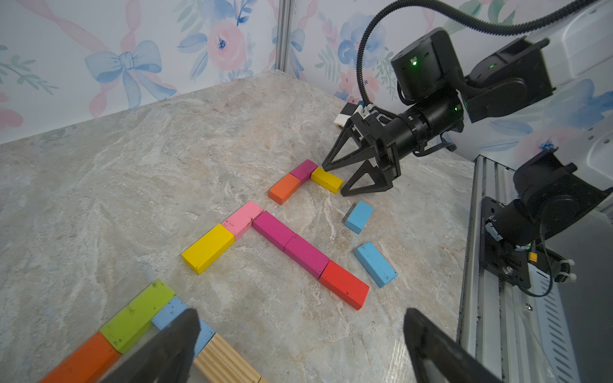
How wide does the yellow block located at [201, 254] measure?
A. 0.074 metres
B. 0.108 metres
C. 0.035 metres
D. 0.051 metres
C. 0.035 metres
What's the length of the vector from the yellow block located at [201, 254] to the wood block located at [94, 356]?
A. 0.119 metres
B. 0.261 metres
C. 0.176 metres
A. 0.119 metres
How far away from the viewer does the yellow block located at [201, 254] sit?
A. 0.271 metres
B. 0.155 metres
A. 0.271 metres
